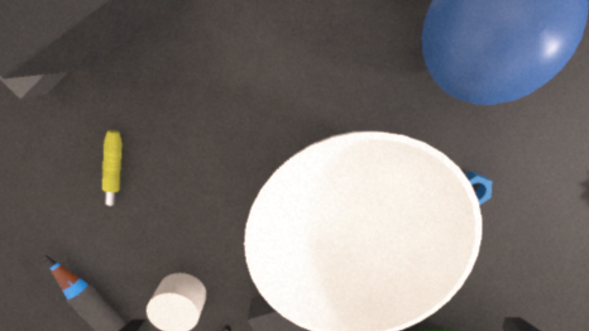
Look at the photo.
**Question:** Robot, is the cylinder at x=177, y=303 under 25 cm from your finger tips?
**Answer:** yes

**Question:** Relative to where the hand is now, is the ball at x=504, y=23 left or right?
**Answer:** right

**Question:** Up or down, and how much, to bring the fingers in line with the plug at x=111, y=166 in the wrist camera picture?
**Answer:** up 0.8 cm

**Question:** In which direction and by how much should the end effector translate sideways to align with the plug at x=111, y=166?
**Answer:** left 12.3 cm

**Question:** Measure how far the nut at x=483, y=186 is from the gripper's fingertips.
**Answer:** 16.9 cm

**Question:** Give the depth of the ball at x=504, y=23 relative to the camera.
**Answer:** 13.7 cm

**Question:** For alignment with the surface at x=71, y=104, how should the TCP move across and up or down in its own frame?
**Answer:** left 14.3 cm and up 4.4 cm

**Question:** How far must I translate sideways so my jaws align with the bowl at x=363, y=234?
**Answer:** right 3.6 cm

